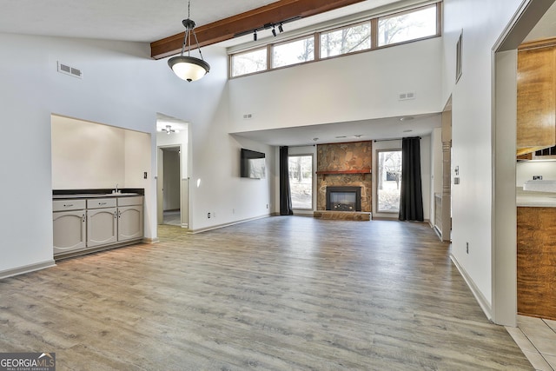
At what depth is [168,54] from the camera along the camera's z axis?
4898 millimetres

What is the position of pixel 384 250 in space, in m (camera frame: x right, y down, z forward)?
(1.73, 1.06, 4.49)

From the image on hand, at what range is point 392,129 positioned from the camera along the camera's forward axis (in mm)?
6879

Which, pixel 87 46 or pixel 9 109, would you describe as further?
pixel 87 46

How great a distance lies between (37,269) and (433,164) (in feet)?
25.6

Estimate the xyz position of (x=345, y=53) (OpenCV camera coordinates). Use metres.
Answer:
(1.46, -2.86, 5.97)

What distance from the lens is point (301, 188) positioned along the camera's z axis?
9656 millimetres

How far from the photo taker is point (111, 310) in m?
2.37

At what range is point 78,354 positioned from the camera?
5.76 feet

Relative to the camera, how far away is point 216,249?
15.1 ft

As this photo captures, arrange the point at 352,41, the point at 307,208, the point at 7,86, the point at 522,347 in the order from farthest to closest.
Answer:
the point at 307,208, the point at 352,41, the point at 7,86, the point at 522,347

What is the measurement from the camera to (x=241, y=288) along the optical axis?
2869 mm

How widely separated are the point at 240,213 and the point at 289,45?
455 centimetres

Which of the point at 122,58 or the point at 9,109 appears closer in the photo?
the point at 9,109

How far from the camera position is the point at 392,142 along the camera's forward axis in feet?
27.2

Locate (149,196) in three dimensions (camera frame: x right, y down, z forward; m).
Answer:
(-2.41, 0.21, 5.19)

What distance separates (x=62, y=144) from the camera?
15.1 ft

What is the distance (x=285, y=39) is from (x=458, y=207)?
5.48 m

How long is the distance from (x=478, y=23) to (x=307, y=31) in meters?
4.48

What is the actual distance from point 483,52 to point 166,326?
11.5 feet

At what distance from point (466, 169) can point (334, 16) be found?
194 inches

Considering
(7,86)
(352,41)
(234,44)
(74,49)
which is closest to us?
(7,86)

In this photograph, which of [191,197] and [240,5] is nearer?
[240,5]
